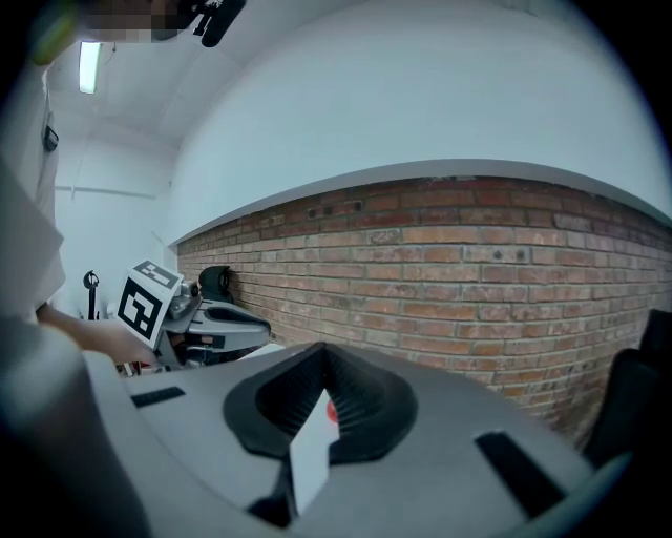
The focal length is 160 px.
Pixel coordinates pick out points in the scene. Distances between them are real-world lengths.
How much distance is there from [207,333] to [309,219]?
21.46 inches

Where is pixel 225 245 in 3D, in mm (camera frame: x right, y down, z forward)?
(-722, -150, 922)

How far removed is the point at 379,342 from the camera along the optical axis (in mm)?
513

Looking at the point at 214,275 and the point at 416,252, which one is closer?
the point at 416,252

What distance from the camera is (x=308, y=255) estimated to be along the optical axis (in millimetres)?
628

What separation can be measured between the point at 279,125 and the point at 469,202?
739 millimetres

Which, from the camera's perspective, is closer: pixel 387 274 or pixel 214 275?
pixel 387 274

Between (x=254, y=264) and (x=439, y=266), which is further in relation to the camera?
(x=254, y=264)

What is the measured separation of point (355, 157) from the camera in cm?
37.9

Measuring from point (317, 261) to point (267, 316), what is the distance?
0.424m

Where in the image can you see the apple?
(332, 412)

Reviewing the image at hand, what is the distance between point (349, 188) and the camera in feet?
1.751

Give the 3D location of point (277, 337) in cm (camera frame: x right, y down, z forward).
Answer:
(-28.7, 35.1, 73.8)

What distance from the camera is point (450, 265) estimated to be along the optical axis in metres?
0.407

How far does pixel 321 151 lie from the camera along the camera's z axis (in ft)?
1.383

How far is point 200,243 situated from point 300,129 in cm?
129.9

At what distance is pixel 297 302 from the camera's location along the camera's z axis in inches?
26.20

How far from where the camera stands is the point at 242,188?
23.66 inches
